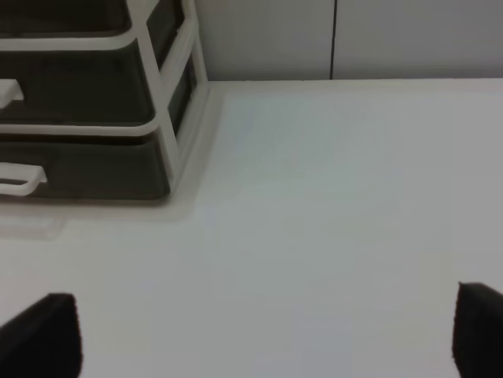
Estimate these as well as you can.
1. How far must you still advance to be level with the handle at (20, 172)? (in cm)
~34.2 centimetres
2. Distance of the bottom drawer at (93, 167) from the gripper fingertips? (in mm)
~395 millimetres
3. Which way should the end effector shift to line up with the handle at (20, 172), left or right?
left
